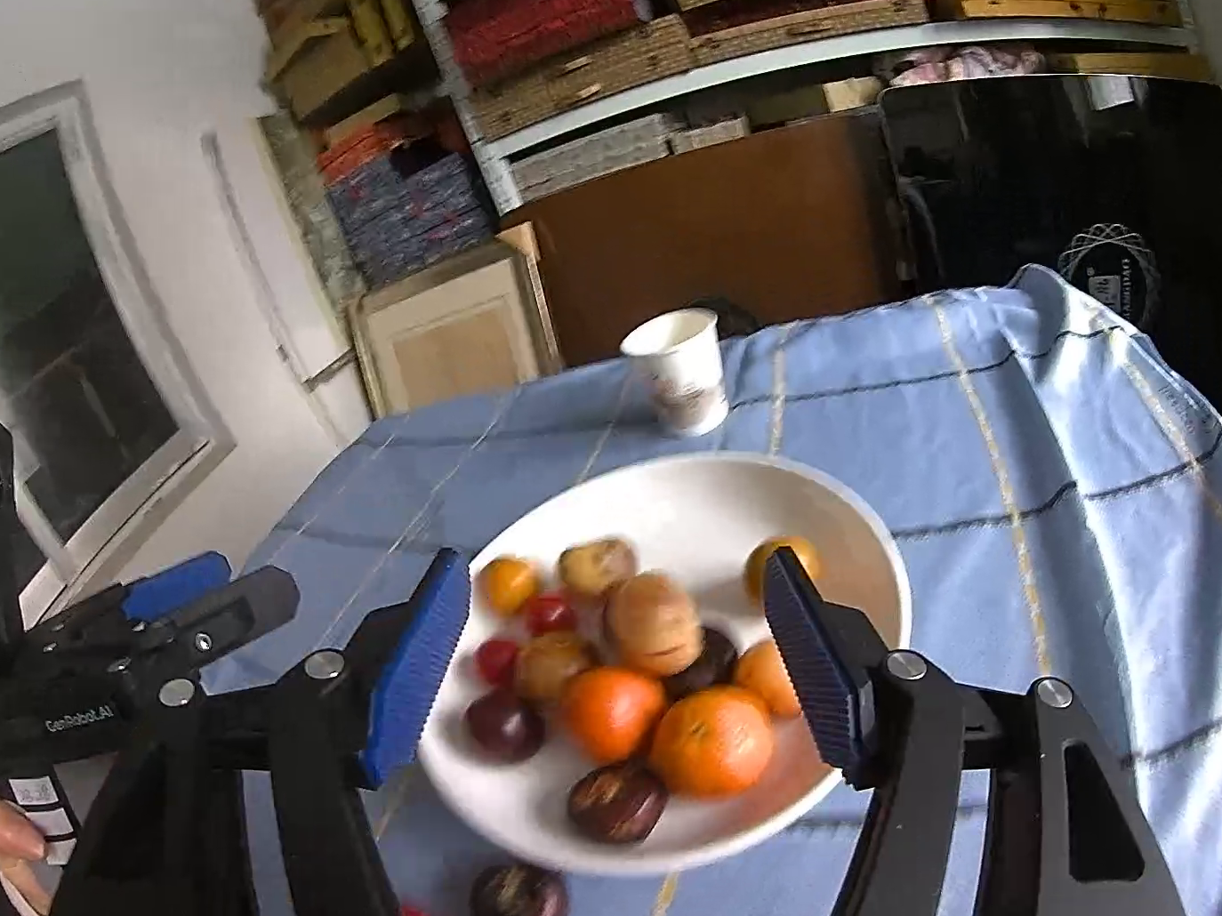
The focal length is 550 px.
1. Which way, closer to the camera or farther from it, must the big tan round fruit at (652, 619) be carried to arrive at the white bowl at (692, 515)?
Farther.
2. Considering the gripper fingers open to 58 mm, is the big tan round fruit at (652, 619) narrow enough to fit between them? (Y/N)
Y.
